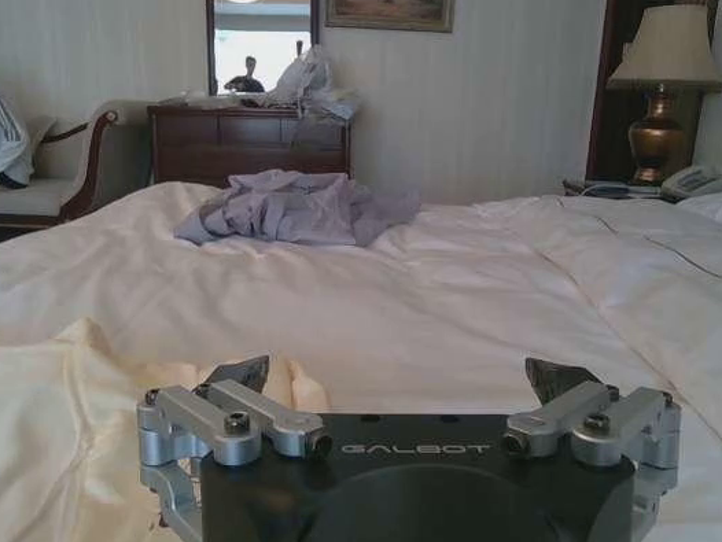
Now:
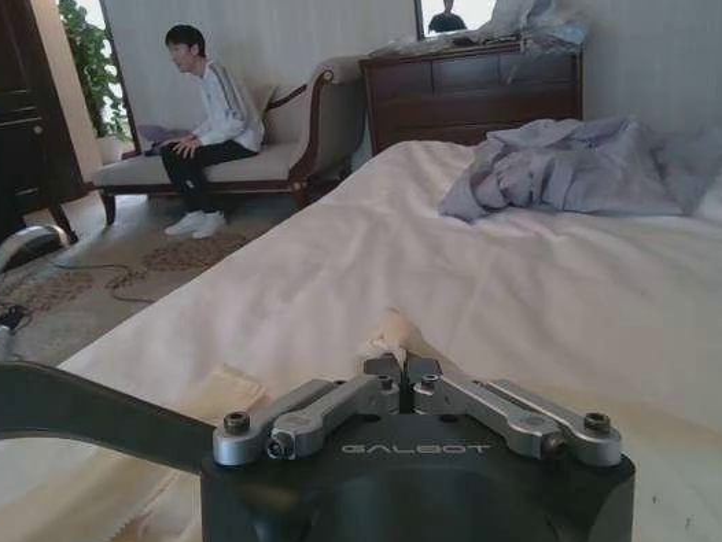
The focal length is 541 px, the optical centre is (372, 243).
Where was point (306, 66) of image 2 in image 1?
[90, 105]
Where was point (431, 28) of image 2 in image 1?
[228, 87]
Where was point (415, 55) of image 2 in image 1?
[203, 109]
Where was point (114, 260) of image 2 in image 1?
out of view
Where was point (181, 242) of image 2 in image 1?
out of view
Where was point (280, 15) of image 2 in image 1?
[67, 50]
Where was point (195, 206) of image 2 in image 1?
out of view
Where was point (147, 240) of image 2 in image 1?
out of view
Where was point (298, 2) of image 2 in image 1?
[89, 40]
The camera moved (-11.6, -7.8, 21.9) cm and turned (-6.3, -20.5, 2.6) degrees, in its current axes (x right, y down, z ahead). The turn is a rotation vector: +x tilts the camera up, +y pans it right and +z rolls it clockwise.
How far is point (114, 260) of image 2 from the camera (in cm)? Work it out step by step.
In image 1: out of view, so can't triangulate
Depth by eye ≈ 290.6 cm
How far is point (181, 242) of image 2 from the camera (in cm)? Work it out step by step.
In image 1: out of view, so can't triangulate
Depth by eye ≈ 307.0 cm
